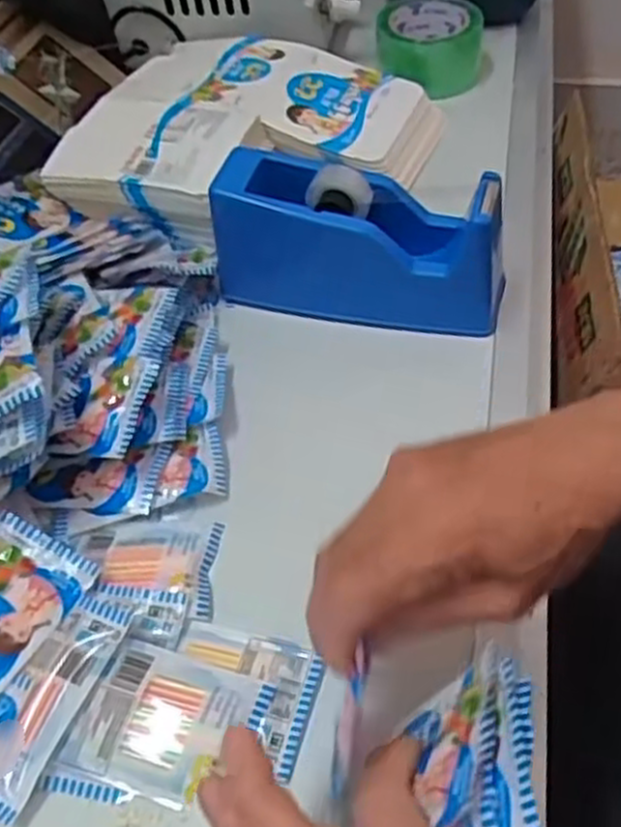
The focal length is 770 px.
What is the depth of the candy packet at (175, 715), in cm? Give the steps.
Edges: (105, 674), (264, 728)
True size ≈ 8.2 cm
Size in the image = √((264 − 105)² + (728 − 674)²) = 168 px
Depth = focal length × true size ÷ size in the image = 770 × 8.2 ÷ 168 = 37.6 cm
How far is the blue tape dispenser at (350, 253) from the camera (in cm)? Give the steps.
Edges: (211, 224), (501, 253)
True size ≈ 20.5 cm
Size in the image = √((501 − 211)² + (253 − 224)²) = 291 px
Depth = focal length × true size ÷ size in the image = 770 × 20.5 ÷ 291 = 54.2 cm
